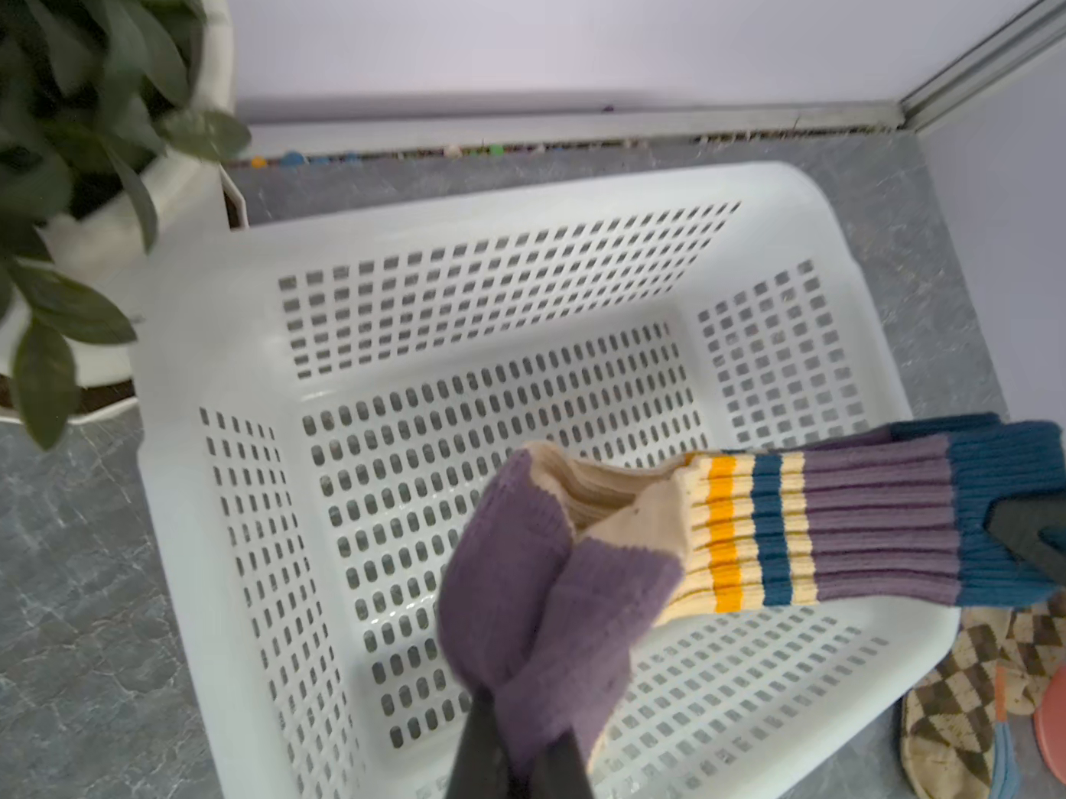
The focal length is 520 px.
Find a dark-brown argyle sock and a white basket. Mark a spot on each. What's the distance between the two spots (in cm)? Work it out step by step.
Dark-brown argyle sock: pixel (947, 738), depth ≈ 38.5 cm
White basket: pixel (636, 317), depth ≈ 35.5 cm
Gap in the image plane ≈ 37.6 cm
Depth gap = 38.5 − 35.5 = 3.0 cm
Straight-line distance = √(gap in the image plane² + depth gap²) = √(37.6² + 3.0²) = 37.7 cm
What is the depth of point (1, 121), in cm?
11.7
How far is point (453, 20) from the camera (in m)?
0.288
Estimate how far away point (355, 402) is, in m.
0.291
